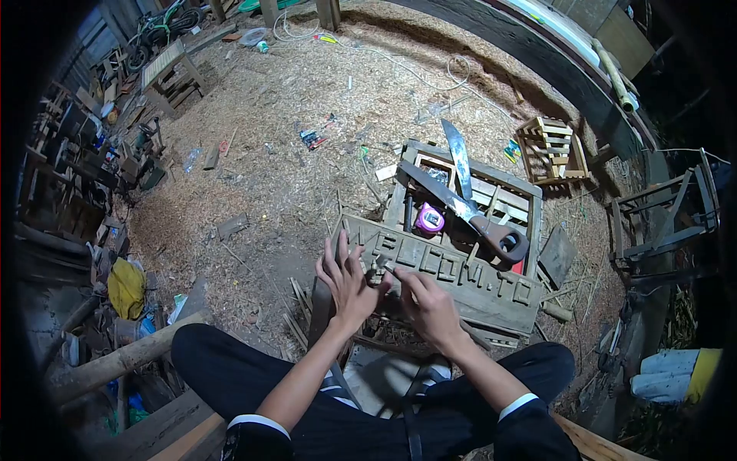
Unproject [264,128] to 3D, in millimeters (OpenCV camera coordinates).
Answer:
(-534, -515, 946)

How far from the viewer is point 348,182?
920 mm

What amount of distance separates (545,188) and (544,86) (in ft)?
2.268

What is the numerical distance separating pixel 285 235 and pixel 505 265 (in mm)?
758

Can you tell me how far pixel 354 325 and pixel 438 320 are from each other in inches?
6.09

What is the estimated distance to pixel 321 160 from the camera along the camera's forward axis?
0.927 m

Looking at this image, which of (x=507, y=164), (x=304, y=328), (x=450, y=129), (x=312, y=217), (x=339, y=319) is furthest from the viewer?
(x=507, y=164)

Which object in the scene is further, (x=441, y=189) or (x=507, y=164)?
(x=507, y=164)

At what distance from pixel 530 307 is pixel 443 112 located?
93.1cm

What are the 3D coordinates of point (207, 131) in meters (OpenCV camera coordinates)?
(-0.923, -0.572, 0.938)

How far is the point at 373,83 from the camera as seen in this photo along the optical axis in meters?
1.021

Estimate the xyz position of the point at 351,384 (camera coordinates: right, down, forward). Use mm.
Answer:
(-71, 408, 561)

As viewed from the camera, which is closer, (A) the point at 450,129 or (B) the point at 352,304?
(B) the point at 352,304

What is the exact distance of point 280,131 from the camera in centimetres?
94.2

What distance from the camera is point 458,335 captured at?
333 millimetres

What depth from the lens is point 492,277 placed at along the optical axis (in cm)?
45.8

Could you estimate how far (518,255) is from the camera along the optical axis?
43.7 centimetres

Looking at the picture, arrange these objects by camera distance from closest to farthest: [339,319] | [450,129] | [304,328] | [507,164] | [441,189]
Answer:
[339,319], [441,189], [450,129], [304,328], [507,164]

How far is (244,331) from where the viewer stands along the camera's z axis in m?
0.758

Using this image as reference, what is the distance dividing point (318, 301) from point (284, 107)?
91.0cm

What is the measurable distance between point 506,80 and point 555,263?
1002 millimetres

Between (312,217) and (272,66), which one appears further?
(272,66)

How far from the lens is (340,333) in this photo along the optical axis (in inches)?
15.43
